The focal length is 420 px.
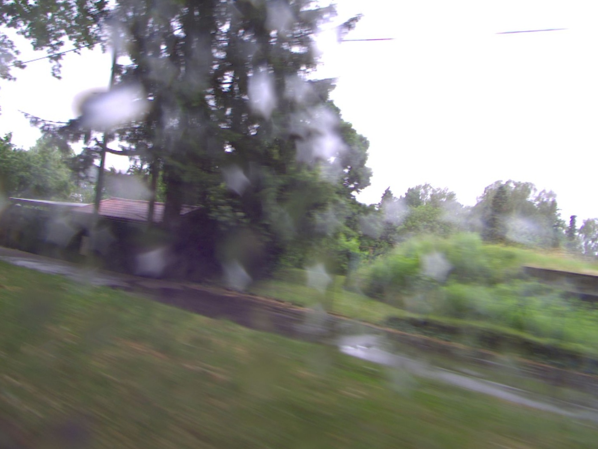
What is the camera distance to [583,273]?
43.4 ft

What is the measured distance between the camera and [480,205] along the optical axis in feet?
218

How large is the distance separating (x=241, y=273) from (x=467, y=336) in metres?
8.82

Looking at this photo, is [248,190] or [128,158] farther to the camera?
[128,158]

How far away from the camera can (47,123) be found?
14906 mm

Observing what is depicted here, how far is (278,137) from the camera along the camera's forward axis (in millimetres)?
13241

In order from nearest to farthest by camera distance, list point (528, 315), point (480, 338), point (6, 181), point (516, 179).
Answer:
1. point (480, 338)
2. point (528, 315)
3. point (6, 181)
4. point (516, 179)

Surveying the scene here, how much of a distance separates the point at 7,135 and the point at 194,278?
20462mm

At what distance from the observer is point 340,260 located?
27475 millimetres

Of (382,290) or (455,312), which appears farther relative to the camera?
(382,290)

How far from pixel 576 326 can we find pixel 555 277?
2.62 meters

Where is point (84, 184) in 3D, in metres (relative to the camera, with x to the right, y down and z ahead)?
(-7.81, -1.41, 15.06)

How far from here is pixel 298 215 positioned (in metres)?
14.7

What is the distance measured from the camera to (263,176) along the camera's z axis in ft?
39.7

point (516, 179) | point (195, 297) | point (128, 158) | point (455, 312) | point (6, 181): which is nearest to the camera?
point (455, 312)

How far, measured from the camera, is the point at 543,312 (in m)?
10.7

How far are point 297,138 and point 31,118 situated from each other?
9500 mm

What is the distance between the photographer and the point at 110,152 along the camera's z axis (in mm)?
15457

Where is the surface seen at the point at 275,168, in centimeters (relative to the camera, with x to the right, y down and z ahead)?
(-86, -187, 1473)

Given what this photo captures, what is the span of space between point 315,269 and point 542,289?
53.3ft

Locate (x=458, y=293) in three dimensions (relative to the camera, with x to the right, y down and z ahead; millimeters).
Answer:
(4553, 1896, 12301)

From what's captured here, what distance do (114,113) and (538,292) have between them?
1603cm

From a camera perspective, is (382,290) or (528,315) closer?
(528,315)
